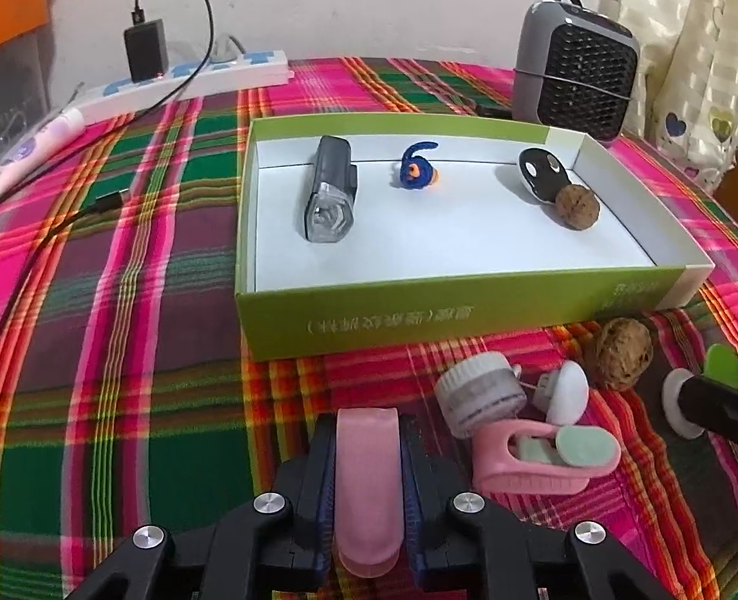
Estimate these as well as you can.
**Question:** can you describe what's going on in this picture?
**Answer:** a black gripper is holding a pink object over a table with a plaid cloth. there's an open shallow box with a few small things in it, and more little items sit in front of it. a power strip and a small boxy device are at the back.

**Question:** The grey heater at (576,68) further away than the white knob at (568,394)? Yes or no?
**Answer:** Yes

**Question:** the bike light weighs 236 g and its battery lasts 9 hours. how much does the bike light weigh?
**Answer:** 236 g

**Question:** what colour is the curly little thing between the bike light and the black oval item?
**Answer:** it's dark blue with a bit of orange.

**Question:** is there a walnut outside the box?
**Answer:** yes, there is

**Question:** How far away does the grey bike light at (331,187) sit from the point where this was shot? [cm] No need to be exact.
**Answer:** 17 centimetres

